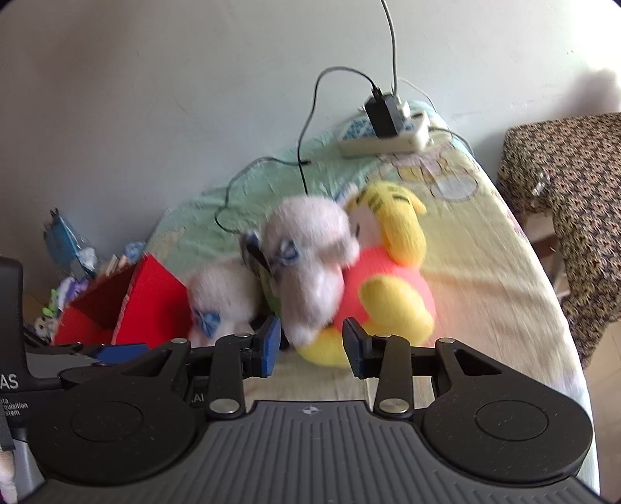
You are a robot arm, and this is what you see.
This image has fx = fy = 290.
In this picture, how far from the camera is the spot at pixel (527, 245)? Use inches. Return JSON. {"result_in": 9.7}
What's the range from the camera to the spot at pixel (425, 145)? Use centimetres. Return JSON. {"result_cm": 42.8}
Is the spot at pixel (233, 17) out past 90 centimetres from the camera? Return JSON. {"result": false}
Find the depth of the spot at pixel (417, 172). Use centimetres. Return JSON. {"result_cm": 39.6}
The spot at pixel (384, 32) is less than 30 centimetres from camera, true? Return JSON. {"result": false}
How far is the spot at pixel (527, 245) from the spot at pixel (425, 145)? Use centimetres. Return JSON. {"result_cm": 25.1}
